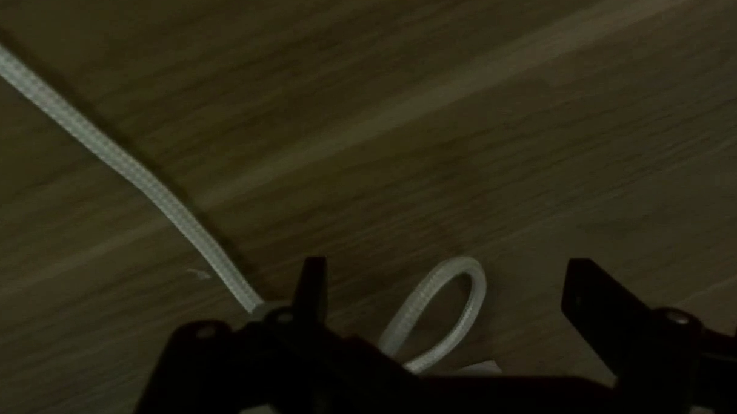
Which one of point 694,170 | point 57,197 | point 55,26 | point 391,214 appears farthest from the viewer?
point 694,170

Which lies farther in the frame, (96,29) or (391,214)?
(391,214)

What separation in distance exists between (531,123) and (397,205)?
0.06 metres

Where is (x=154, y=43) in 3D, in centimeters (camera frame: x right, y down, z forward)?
(-6.3, -4.8, 13.0)

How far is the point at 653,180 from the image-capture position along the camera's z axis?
19.8 centimetres

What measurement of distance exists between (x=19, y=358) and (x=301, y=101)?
14.3 cm

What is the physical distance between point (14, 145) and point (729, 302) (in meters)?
0.34

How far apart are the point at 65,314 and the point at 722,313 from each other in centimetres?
32.7

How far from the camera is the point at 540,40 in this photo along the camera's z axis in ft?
0.52

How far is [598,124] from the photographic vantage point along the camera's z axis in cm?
17.9

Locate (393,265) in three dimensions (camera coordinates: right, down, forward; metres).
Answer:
(0.011, 0.025, 0.186)

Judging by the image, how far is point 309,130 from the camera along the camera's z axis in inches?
6.00

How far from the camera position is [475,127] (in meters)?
0.17

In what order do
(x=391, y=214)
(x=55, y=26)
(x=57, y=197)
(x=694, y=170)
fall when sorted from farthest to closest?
(x=694, y=170) → (x=391, y=214) → (x=57, y=197) → (x=55, y=26)

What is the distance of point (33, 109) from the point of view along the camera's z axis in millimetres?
130

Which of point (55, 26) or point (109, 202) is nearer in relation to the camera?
point (55, 26)

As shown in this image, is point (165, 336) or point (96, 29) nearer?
point (96, 29)

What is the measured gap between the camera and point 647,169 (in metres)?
0.20

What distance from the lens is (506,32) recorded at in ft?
0.51

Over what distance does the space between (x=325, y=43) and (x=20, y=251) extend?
12.3cm

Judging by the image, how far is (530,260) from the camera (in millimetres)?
203

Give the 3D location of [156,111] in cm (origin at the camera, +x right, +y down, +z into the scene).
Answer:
(-6.6, -3.0, 13.8)

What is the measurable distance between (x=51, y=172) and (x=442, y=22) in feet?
0.44
